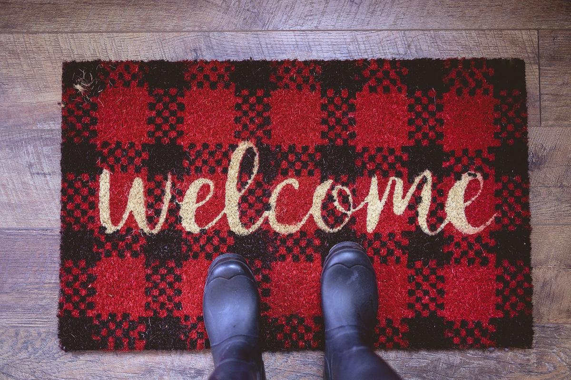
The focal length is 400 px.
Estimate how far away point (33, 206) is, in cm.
66.0
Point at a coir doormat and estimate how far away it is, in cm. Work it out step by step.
Location: (295, 195)
Opposite edges: (62, 195), (525, 195)
Apparent size = 525 - 62 = 463 px
Real size ~ 75.0 cm
Depth = focal length * real size / apparent size = 400 * 75.0 / 463 = 64.8 cm
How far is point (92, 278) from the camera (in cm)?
64.7
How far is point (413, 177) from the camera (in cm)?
65.1
